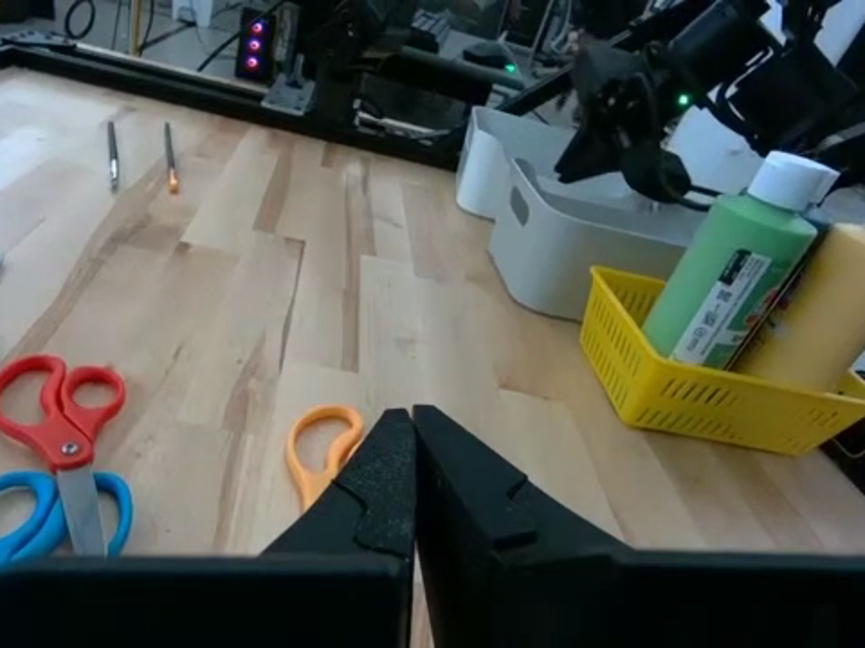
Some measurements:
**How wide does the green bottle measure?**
5.0 cm.

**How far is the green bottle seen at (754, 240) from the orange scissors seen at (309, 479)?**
24.7 cm.

